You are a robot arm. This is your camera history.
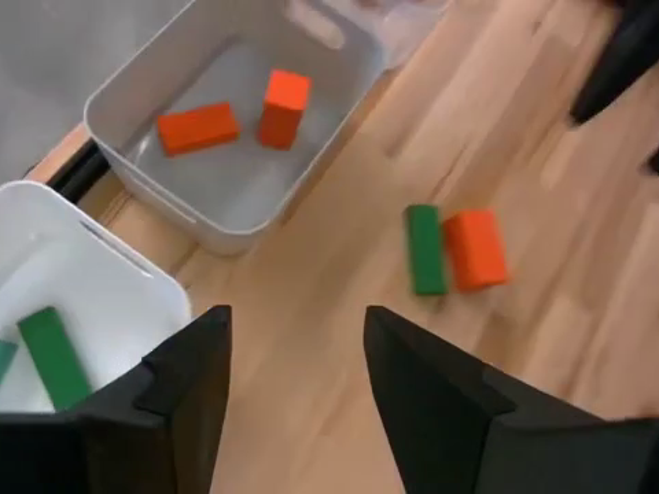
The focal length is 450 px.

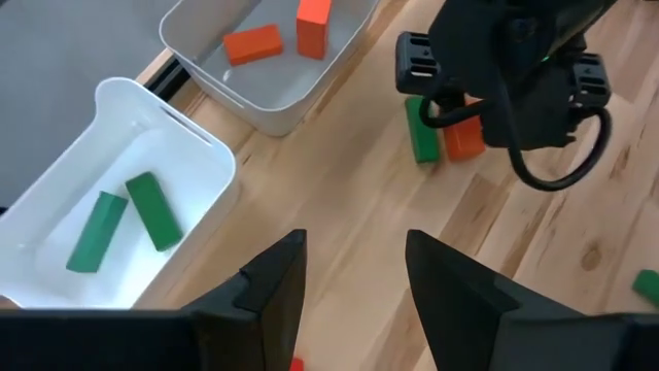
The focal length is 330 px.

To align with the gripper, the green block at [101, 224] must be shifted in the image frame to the right.
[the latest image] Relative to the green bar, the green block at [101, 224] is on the left in the image.
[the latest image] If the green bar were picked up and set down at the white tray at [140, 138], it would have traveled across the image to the left.
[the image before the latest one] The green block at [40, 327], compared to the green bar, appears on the left side in the image.
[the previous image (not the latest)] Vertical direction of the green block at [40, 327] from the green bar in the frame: down
